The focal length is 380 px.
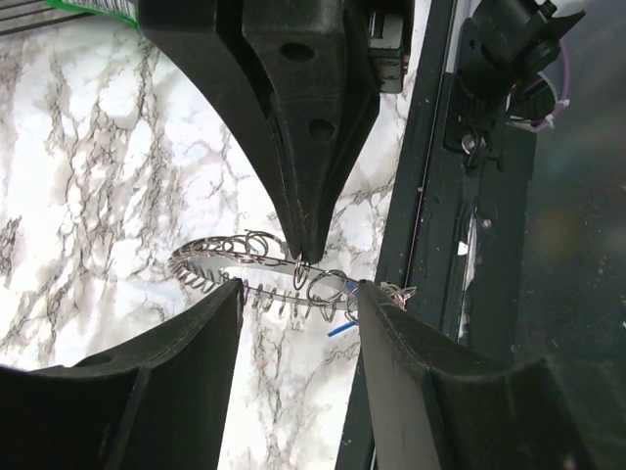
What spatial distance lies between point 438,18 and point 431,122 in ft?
0.534

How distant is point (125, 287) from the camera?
386 mm

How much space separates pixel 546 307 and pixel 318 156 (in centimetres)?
40.2

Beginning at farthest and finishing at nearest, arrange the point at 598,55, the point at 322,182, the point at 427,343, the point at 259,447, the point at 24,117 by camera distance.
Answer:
1. the point at 598,55
2. the point at 24,117
3. the point at 259,447
4. the point at 322,182
5. the point at 427,343

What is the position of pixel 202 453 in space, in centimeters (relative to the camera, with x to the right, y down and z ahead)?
(-2.8, 5.3, 9.4)

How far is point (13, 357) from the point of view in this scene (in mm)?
360

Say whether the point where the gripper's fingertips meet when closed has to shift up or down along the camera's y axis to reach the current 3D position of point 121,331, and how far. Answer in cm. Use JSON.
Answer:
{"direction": "down", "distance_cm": 7.2}

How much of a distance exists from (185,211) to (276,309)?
14.5cm

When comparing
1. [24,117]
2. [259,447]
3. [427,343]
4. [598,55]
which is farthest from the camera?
[598,55]

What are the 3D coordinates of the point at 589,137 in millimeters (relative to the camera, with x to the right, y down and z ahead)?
(349, -130, 482)

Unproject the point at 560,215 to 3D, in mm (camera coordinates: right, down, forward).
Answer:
(292, -28, 451)

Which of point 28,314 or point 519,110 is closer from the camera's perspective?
point 28,314

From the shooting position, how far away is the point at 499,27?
369 millimetres

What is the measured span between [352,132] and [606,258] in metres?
0.436

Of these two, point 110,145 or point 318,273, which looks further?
point 110,145

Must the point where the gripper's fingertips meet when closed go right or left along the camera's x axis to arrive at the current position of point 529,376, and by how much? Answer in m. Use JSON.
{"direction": "right", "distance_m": 0.026}

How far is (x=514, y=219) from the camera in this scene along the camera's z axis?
1.455 feet

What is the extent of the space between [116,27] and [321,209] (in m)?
0.464

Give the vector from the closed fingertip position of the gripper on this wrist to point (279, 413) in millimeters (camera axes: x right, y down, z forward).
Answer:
(-29, 150, 220)

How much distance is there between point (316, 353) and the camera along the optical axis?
387 mm

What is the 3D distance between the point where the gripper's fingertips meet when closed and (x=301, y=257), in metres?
0.030

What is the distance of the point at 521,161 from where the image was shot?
0.464 meters

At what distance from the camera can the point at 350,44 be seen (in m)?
0.091

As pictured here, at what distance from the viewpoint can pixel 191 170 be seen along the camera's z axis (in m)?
0.425

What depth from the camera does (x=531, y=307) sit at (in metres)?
0.419

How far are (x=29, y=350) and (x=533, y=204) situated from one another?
1.839ft

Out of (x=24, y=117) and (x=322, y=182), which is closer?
(x=322, y=182)
